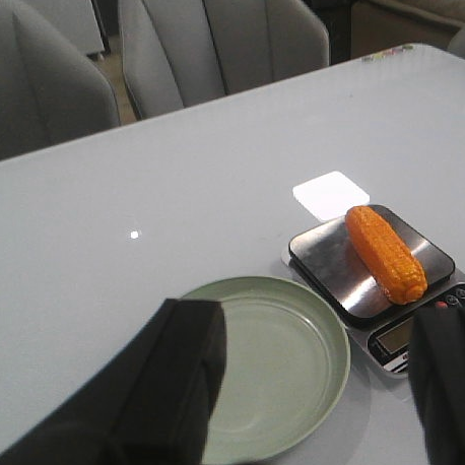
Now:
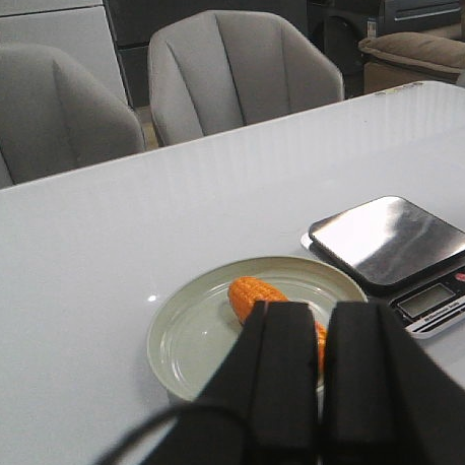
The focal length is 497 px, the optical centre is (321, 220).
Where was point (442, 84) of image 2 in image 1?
[432, 50]
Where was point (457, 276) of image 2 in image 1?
[436, 305]
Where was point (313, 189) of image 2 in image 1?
[294, 183]
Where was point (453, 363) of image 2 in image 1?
hidden
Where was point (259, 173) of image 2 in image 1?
[238, 160]
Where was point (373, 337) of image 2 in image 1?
on the gripper
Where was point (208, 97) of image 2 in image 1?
[184, 54]
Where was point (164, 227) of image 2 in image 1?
[139, 227]
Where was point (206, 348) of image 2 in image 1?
hidden
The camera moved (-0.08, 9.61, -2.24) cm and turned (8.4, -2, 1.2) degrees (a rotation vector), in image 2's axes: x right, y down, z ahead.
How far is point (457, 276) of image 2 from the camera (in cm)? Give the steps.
Match in image 1: (436, 305)
Lens distortion: small
With the camera's turn undone = (436, 305) rotated by (-8.4, 2, -1.2) degrees = (462, 381)
Shift in y = 381 − 276 = 105 px
Pixels from centre = 381 − 220 = 161 px
Depth = (focal length × move down − pixels from centre × move ahead) / shift = (497 × 9.61 − 161 × (-2.24)) / 105 = (4776.17 − (-360.64)) / 105 = 5136.81 / 105 = 48.9 cm
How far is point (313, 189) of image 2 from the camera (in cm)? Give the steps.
Match in image 1: (294, 183)
Lens distortion: small
With the camera's turn undone = (294, 183) rotated by (-8.4, 2, -1.2) degrees = (311, 256)
Shift in y = 256 − 189 = 67 px
Pixels from centre = 256 − 220 = 36 px
Depth = (focal length × move down − pixels from centre × move ahead) / shift = (497 × 9.61 − 36 × (-2.24)) / 67 = (4776.17 − (-80.64)) / 67 = 4856.81 / 67 = 72.5 cm
